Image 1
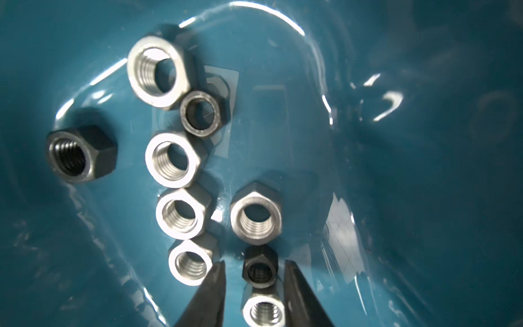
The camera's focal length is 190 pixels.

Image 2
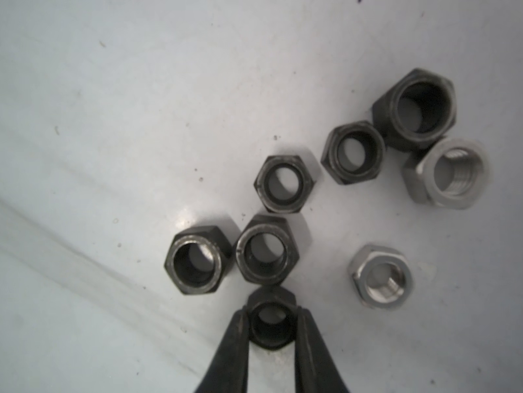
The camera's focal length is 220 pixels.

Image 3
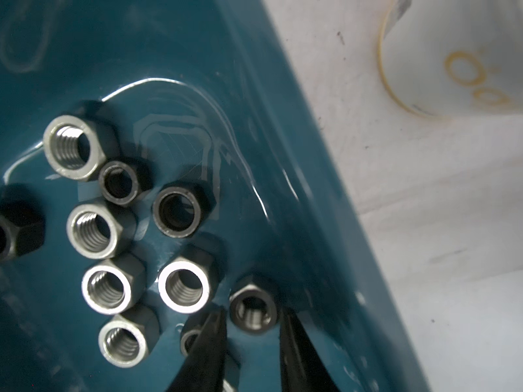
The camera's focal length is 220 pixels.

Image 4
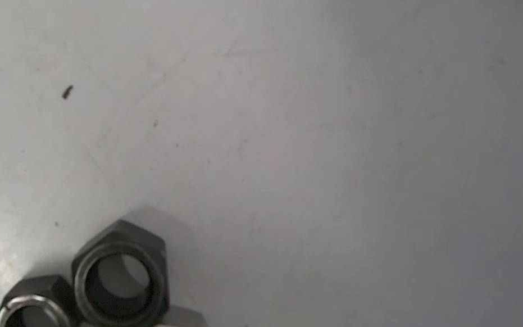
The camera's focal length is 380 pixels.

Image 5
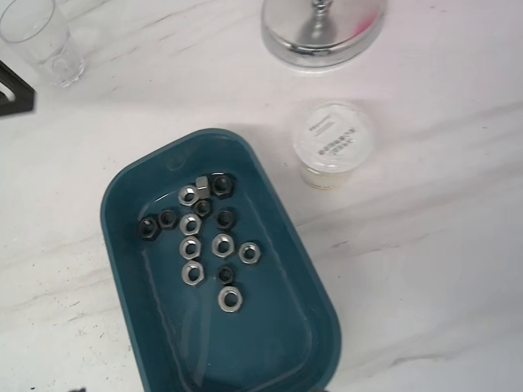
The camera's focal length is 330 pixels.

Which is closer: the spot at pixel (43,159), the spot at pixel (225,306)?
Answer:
The spot at pixel (225,306)
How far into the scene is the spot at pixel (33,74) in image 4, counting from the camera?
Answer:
86 millimetres
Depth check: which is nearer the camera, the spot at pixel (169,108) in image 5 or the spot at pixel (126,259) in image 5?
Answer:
The spot at pixel (126,259) in image 5
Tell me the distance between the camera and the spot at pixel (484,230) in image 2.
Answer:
84 millimetres
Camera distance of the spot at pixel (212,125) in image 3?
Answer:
90 millimetres
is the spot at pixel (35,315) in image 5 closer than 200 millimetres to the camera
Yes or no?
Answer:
No
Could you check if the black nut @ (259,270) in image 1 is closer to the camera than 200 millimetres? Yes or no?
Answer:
Yes
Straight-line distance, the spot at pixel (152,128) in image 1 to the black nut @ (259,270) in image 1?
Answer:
85 millimetres
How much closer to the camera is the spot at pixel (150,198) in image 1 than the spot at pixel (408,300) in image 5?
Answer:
227 millimetres
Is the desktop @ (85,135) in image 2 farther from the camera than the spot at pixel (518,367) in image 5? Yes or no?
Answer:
No
